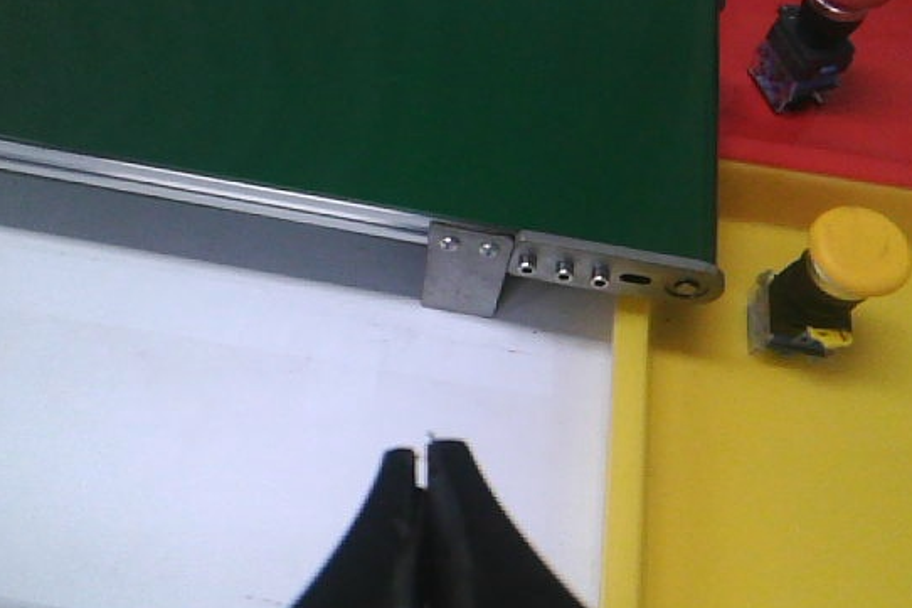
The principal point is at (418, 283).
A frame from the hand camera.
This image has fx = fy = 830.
Q: Measured from the camera, what are the coordinates of the yellow button along x forward, y left, z up? Please use mm.
A: (313, -165, 12)
